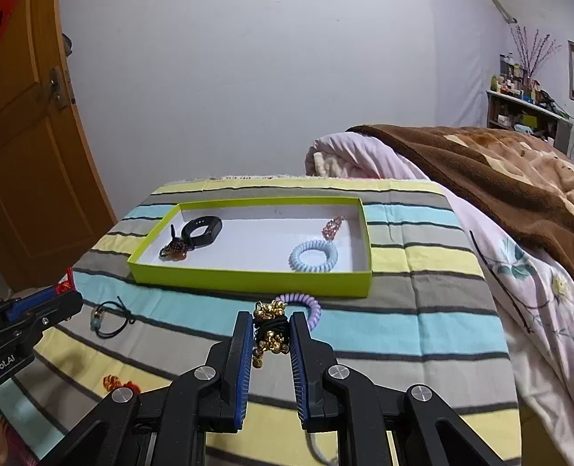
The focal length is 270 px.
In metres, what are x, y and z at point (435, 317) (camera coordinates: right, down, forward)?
(0.142, 0.077, 0.219)

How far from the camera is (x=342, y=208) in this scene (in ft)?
1.201

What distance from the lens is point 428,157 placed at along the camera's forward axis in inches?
23.27

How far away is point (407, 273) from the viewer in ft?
0.892

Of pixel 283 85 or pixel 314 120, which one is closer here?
pixel 283 85

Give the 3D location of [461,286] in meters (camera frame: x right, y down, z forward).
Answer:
(0.188, 0.053, 0.243)

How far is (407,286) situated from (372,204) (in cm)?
17.1

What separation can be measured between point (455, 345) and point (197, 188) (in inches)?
19.98

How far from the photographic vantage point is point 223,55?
41.71 inches

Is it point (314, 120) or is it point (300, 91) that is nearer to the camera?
point (300, 91)

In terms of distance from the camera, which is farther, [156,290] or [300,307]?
[156,290]

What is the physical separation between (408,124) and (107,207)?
5.655ft

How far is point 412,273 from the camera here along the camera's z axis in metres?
0.270

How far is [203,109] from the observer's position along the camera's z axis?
117.3 cm

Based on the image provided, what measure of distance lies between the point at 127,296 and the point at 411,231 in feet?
1.212

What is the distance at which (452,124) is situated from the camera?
1.607m

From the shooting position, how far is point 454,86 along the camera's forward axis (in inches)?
56.94
